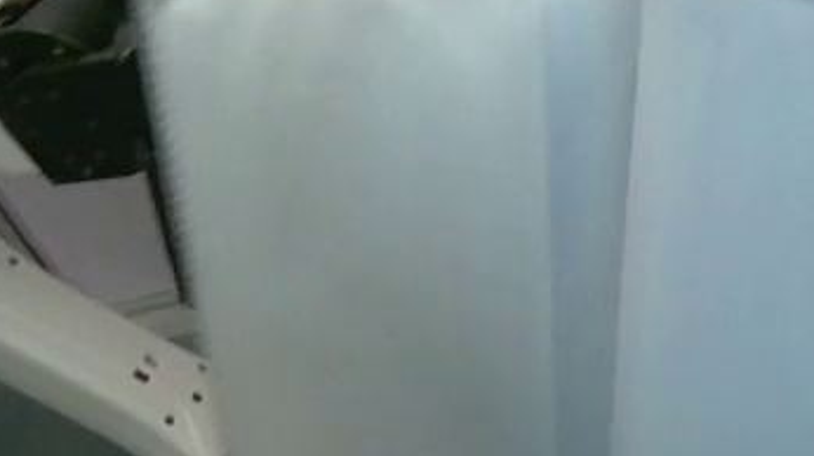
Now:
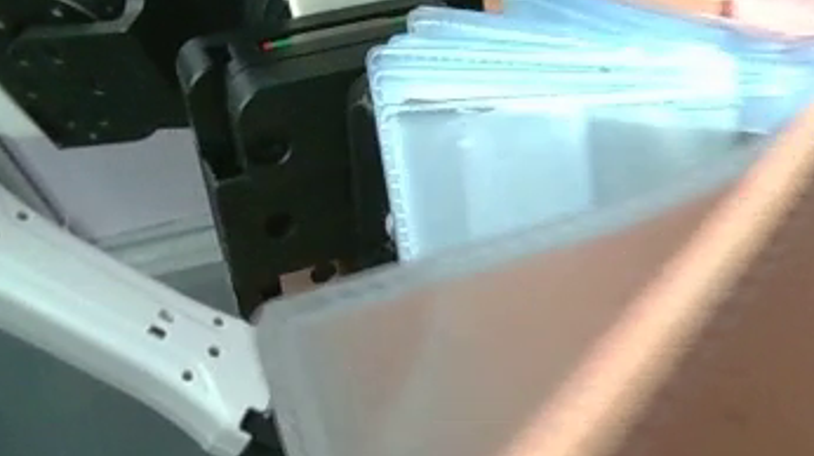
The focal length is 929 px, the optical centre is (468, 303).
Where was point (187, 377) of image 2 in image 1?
[169, 421]
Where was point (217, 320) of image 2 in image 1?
[201, 366]
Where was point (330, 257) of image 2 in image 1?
hidden
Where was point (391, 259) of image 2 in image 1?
hidden
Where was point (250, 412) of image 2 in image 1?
out of view
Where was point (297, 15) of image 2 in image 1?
hidden
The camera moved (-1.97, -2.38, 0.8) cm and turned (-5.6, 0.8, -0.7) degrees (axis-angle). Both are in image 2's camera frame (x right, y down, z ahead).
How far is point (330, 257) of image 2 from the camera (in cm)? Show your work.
In image 1: hidden, so can't triangulate
Depth: about 18.8 cm
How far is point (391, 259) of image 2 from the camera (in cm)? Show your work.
In image 1: hidden, so can't triangulate
Depth: about 18.7 cm
